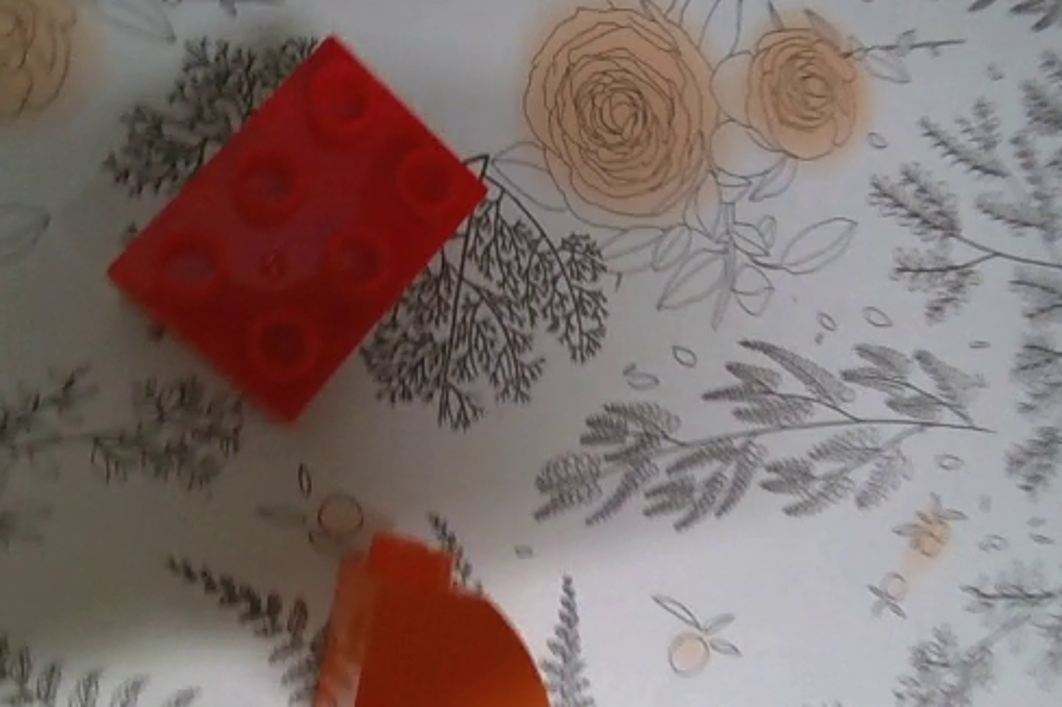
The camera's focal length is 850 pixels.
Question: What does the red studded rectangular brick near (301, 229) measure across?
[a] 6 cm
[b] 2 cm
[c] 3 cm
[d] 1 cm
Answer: c

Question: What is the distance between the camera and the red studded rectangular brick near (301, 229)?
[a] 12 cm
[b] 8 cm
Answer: a

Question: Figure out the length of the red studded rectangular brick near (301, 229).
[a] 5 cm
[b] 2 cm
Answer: a

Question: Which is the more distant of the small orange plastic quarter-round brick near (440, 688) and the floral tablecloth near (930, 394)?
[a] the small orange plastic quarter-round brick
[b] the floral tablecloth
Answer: b

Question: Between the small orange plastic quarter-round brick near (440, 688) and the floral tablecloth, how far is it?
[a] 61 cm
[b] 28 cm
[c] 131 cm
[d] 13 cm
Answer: d

